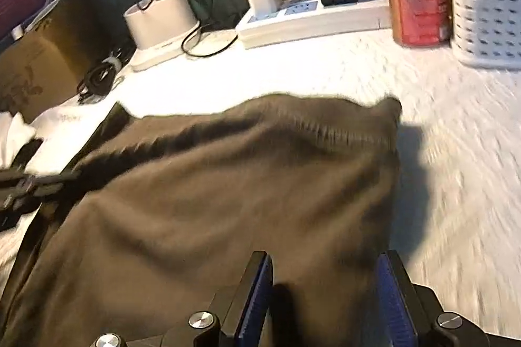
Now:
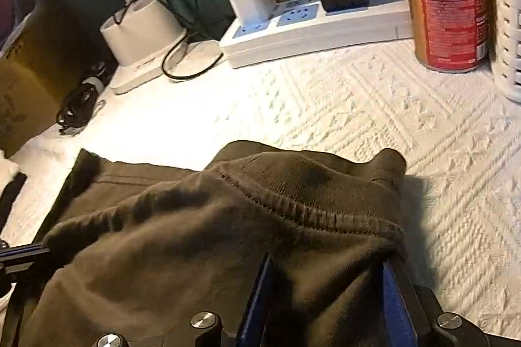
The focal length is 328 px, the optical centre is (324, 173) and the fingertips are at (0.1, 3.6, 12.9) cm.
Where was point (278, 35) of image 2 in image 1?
[285, 22]
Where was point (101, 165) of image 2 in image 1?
[130, 119]
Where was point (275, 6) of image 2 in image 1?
[281, 2]
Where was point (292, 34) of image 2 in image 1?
[296, 22]
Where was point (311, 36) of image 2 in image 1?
[311, 24]
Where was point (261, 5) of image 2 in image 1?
out of view
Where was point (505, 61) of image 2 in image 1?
[458, 35]
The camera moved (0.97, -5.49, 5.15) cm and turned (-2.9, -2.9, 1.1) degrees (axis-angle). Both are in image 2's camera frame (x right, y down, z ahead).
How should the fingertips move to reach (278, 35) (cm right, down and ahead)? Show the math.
Same point in image 1: (285, 22)
Lens distortion: too large to triangulate
Depth ≈ 24.1 cm
Right of the camera ≈ -3.6 cm
Down from the camera ≈ -10.9 cm
Offset = (right, down, depth) - fingertips = (-3.6, -10.9, 24.1) - (0.1, 3.6, 12.9) = (-3.7, -14.5, 11.2) cm
Between the fingers? no
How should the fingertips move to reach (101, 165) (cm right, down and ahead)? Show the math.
Same point in image 1: (130, 119)
Lens distortion: too large to triangulate
Depth ≈ 21.4 cm
Right of the camera ≈ -17.6 cm
Down from the camera ≈ -0.6 cm
Offset = (right, down, depth) - fingertips = (-17.6, -0.6, 21.4) - (0.1, 3.6, 12.9) = (-17.7, -4.2, 8.5) cm
Between the fingers? no
